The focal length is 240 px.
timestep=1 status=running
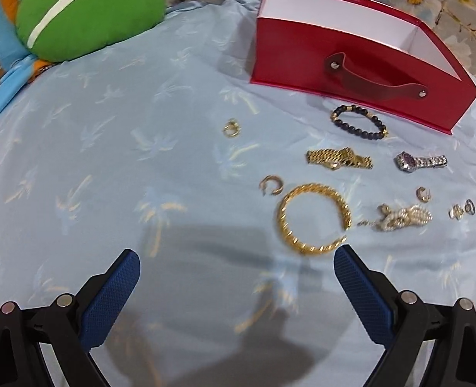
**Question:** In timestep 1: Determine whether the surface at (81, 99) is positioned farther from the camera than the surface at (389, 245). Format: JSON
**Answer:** {"value": true}

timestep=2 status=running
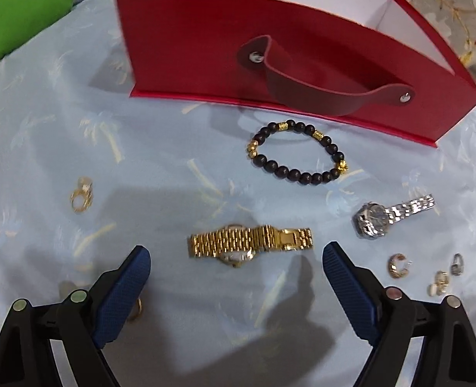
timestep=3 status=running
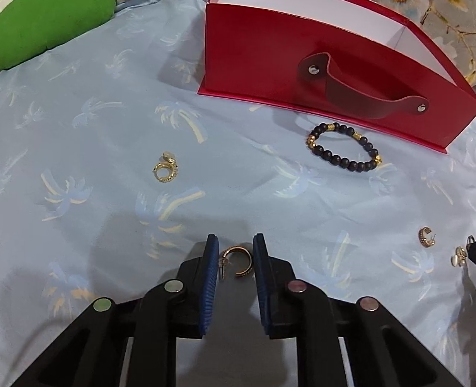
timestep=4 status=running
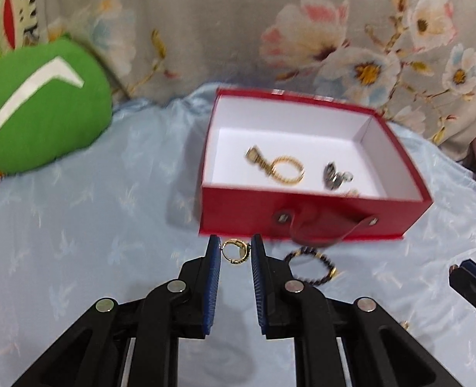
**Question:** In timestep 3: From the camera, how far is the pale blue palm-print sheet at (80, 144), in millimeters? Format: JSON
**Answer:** {"value_mm": 158}

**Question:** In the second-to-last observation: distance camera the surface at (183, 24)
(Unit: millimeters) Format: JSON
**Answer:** {"value_mm": 283}

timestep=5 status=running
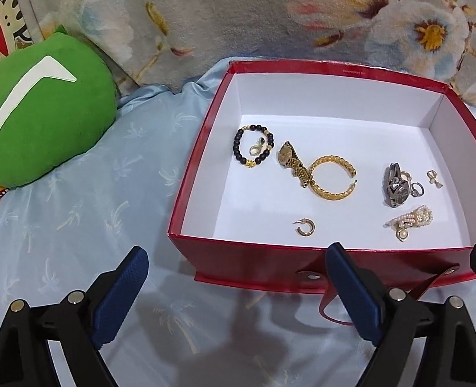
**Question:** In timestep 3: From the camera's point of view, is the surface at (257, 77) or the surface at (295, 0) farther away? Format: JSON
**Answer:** {"value": "surface at (295, 0)"}

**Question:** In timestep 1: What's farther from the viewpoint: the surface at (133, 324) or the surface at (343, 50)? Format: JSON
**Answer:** {"value": "surface at (343, 50)"}

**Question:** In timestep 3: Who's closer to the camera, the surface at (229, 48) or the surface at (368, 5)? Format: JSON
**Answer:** {"value": "surface at (229, 48)"}

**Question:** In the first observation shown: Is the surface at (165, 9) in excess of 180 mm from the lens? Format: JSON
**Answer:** {"value": true}

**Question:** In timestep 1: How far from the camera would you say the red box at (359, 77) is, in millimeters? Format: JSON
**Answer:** {"value_mm": 202}

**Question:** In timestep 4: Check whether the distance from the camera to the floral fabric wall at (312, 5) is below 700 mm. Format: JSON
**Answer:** {"value": true}

